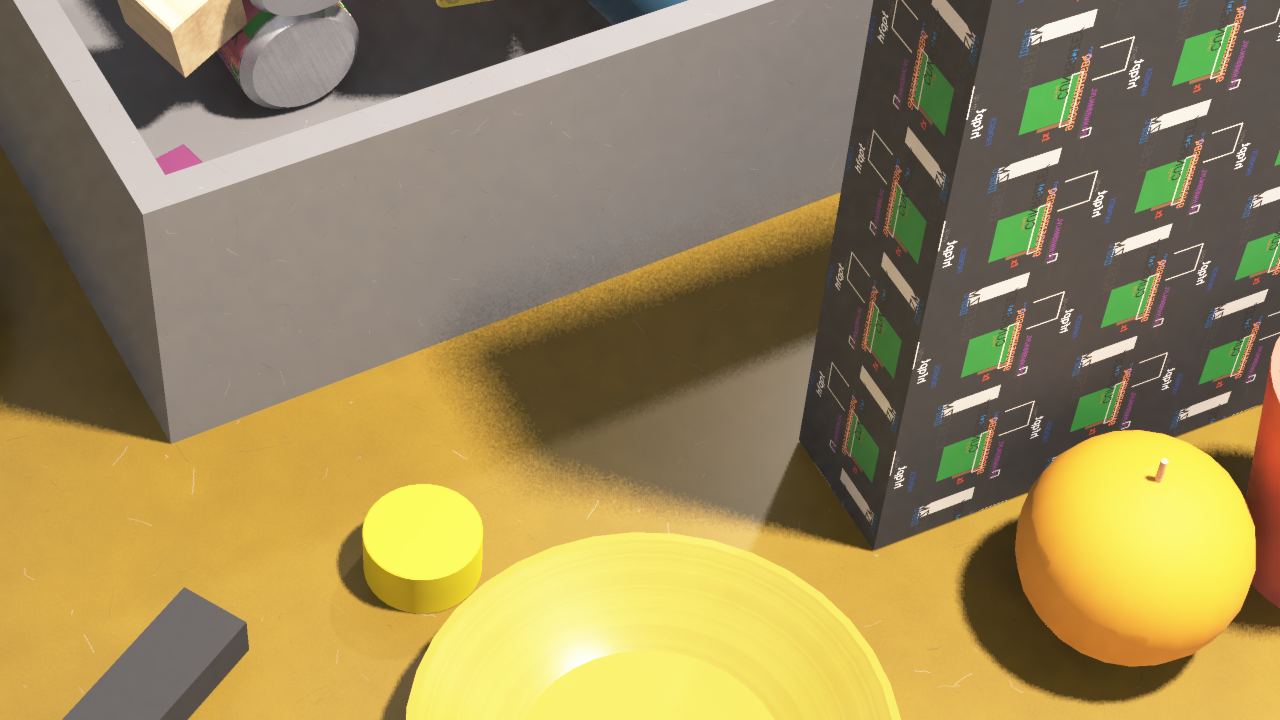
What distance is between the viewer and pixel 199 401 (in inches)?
36.31

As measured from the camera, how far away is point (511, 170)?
921mm

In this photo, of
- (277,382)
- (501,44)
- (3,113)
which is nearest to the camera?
(277,382)

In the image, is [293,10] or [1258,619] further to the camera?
[293,10]

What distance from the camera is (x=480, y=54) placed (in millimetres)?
1074

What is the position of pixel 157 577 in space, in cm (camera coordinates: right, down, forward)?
(-16.9, 7.6, 89.1)

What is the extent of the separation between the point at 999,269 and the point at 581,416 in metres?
0.195

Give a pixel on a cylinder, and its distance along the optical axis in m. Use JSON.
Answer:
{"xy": [422, 548], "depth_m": 0.881}

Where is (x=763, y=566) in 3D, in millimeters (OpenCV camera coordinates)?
(43, 71, 880)

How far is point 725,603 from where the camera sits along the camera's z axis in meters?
0.881

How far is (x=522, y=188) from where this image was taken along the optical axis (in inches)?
36.68

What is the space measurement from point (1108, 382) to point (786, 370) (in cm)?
12.8

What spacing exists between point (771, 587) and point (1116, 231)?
0.169 m

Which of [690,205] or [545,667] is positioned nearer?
[545,667]

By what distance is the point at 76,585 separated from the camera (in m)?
0.887

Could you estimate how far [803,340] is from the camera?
0.983 metres

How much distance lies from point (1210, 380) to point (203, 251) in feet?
1.214

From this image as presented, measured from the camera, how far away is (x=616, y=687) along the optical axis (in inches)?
34.17
